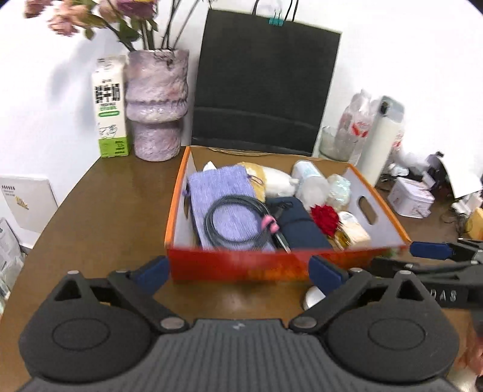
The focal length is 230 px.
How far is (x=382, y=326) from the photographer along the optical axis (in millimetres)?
50

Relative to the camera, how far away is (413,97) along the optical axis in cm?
45.5

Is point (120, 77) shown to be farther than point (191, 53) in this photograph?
No

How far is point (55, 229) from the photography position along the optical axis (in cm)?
27.3

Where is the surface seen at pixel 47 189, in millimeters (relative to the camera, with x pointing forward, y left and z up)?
(610, 719, 44)

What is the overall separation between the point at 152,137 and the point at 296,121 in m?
0.291

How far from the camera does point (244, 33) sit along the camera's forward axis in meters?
0.318

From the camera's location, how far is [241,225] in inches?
11.62

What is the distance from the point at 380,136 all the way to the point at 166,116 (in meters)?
0.439

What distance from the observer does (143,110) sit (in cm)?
37.4

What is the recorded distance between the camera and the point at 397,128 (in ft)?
1.245

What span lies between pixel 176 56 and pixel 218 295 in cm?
39.2

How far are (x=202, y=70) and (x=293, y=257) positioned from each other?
1.125 feet

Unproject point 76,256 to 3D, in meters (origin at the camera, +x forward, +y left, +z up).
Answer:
(0.249, 0.229, -0.076)

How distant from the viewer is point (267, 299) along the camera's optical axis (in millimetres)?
250

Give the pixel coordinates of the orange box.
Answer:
(241, 265)

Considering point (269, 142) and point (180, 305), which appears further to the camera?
point (269, 142)

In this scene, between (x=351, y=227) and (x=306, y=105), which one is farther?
(x=306, y=105)
